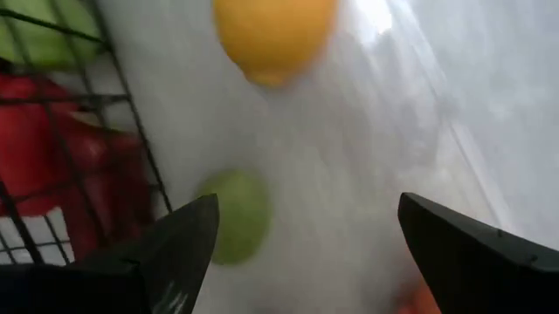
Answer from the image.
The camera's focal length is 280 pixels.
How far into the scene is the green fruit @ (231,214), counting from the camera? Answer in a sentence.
In this image, the depth of the green fruit @ (231,214) is roughly 172 mm.
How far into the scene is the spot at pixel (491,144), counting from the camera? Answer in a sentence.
In this image, the depth of the spot at pixel (491,144) is roughly 138 mm.
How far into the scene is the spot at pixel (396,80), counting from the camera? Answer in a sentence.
In this image, the depth of the spot at pixel (396,80) is roughly 139 mm.
